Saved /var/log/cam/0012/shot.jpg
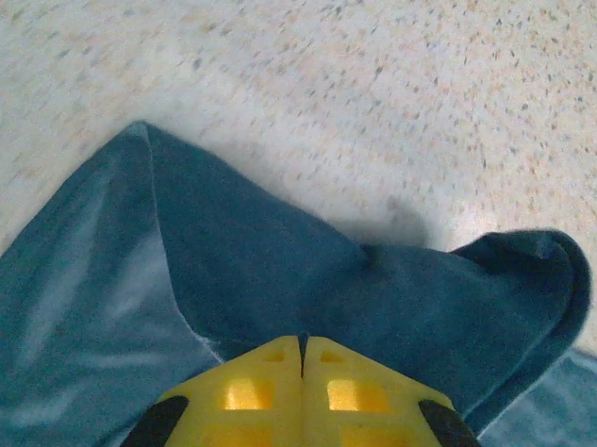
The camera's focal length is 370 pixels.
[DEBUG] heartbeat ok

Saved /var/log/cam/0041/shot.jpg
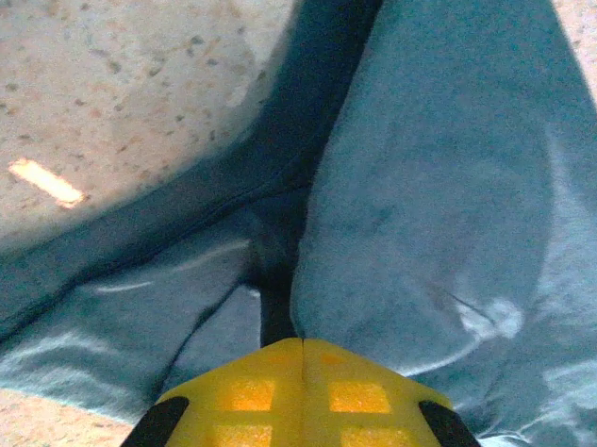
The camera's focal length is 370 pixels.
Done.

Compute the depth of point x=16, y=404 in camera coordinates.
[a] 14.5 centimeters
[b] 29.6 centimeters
a
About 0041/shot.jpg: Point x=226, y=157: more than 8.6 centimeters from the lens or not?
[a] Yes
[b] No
a
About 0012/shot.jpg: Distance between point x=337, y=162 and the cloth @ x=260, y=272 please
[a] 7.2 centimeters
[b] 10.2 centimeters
a
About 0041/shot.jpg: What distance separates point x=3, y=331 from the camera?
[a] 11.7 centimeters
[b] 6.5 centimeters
a
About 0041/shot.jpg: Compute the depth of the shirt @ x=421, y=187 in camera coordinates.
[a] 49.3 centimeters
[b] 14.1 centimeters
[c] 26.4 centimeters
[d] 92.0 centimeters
b
